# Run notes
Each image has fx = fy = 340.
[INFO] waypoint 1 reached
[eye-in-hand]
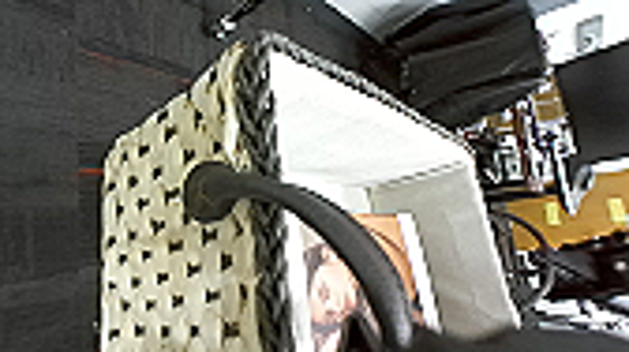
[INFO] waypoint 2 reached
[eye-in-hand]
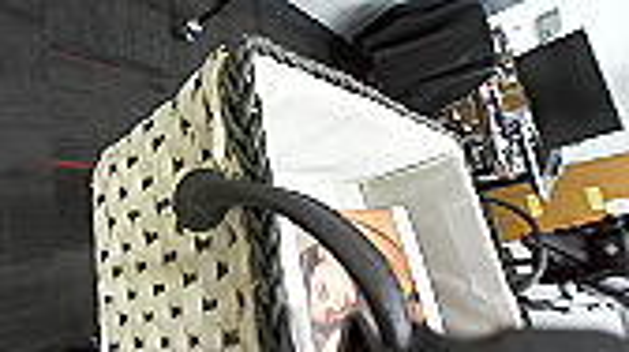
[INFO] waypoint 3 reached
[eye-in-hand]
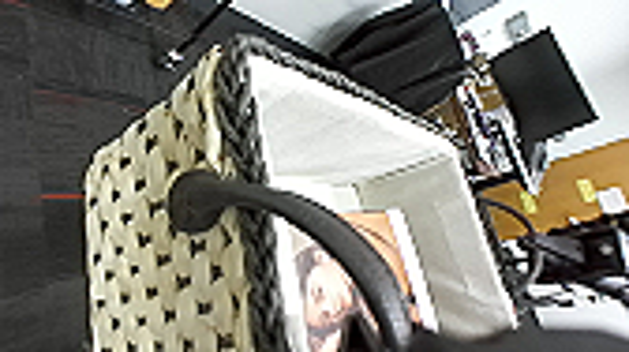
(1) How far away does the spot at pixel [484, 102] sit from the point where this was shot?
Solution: Around 2260 millimetres.
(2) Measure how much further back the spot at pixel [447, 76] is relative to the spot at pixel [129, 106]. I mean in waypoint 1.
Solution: Depth difference is 526 millimetres.
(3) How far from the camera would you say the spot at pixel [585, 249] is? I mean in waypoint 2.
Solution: It's about 378 millimetres away.
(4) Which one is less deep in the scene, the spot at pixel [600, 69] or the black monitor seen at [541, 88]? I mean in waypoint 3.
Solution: It looks like the black monitor seen at [541, 88] is nearer.
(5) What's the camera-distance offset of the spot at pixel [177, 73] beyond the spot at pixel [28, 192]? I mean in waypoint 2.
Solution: The gap is 414 millimetres.
